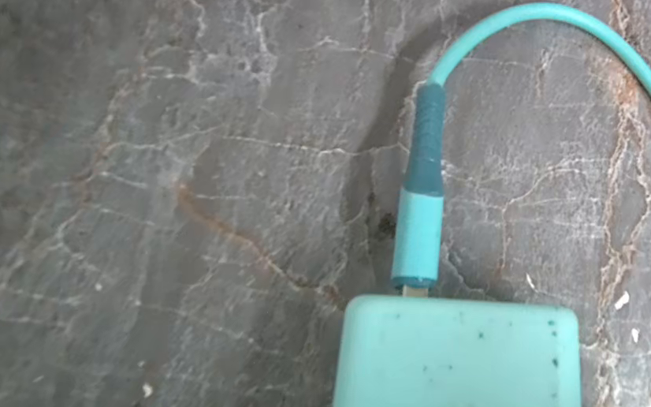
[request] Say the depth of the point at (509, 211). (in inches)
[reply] That's 4.4 inches.
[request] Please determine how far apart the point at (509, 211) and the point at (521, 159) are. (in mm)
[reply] Close to 12 millimeters.
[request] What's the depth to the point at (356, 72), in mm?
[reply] 118 millimeters from the camera.
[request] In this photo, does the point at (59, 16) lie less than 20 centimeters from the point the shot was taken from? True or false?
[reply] true
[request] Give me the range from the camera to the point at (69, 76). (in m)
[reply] 0.121 meters or so.
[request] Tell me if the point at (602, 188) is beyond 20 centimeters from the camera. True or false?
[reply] false
